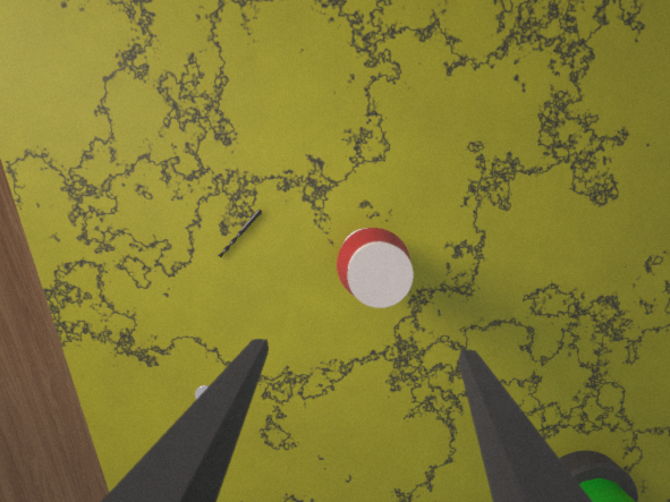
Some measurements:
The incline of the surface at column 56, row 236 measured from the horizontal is 0 degrees.
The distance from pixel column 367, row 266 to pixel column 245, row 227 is 6.7 inches.
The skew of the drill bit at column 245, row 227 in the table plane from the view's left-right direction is 48 degrees.
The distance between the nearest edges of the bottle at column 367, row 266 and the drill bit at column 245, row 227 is 3.0 inches.
